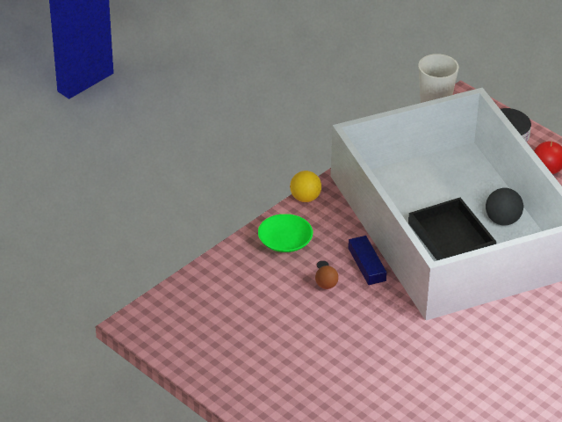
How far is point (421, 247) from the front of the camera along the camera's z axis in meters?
2.944

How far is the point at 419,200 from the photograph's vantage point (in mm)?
3211

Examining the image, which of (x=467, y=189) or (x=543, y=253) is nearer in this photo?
(x=543, y=253)

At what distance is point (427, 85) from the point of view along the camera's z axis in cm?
333.0

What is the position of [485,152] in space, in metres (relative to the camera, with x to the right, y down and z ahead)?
(0.378, -0.108, 3.300)

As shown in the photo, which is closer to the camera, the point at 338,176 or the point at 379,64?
the point at 338,176

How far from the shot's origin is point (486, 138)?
10.763ft

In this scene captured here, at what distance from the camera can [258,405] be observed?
9.315 feet

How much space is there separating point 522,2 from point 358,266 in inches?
86.14

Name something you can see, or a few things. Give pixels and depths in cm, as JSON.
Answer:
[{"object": "cup", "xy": [436, 76], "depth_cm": 338.8}, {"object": "ball", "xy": [306, 186], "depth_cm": 316.8}]

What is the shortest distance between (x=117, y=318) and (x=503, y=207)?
702mm

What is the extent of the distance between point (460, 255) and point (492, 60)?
202.0cm

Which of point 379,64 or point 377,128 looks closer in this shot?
point 377,128

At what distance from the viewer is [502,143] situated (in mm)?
3218

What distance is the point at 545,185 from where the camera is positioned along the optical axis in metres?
3.093

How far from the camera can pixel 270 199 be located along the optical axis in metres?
4.431

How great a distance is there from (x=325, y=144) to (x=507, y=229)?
1481 millimetres

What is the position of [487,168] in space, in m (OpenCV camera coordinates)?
(0.380, -0.078, 3.280)
